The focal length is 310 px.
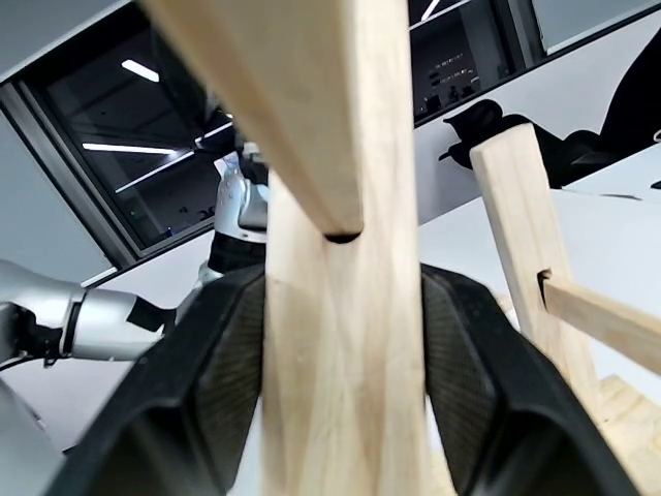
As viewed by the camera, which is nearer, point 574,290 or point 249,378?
point 249,378

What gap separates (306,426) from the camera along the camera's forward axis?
0.263 ft

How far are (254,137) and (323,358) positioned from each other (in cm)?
5.6

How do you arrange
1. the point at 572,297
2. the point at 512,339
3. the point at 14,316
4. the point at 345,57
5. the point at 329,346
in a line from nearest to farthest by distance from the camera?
the point at 345,57 < the point at 512,339 < the point at 329,346 < the point at 572,297 < the point at 14,316

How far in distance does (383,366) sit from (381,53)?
0.296 feet

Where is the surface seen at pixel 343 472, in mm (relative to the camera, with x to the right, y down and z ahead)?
(2, 53, 79)

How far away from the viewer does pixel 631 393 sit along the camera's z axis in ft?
0.839

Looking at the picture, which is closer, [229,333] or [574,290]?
[229,333]

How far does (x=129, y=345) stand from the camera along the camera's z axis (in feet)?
1.037

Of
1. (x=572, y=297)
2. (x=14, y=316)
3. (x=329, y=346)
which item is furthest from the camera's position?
(x=14, y=316)

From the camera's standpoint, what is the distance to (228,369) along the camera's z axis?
0.064 m

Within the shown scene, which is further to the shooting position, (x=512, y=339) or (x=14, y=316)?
(x=14, y=316)

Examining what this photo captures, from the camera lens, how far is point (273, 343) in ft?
0.271

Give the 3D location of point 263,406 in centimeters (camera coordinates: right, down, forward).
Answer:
(-1.9, 3.8, 8.2)

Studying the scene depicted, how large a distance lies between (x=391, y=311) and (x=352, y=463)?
3.9 centimetres

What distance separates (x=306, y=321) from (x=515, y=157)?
0.182m

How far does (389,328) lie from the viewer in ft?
0.264

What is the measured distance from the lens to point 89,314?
0.309 meters

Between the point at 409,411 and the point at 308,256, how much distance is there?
0.047 m

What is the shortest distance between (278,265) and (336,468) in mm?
54

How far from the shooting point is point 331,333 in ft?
0.267

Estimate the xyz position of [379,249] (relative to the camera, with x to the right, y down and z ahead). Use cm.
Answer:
(1.1, -0.3, 8.3)

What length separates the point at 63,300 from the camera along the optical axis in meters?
0.306
